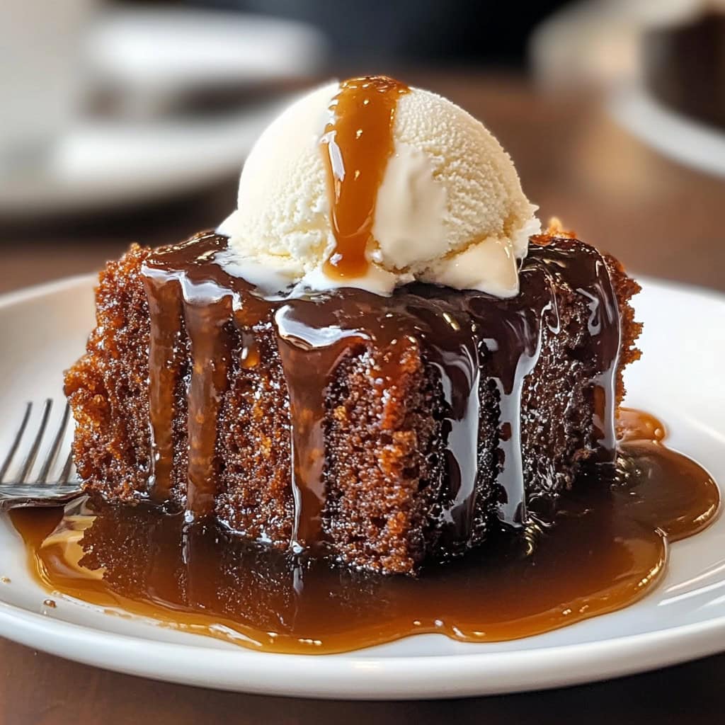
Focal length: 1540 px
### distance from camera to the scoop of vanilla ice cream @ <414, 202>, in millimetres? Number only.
273

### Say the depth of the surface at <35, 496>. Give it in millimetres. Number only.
282

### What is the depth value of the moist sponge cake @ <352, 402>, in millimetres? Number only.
259

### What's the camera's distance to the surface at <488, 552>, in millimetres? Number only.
269

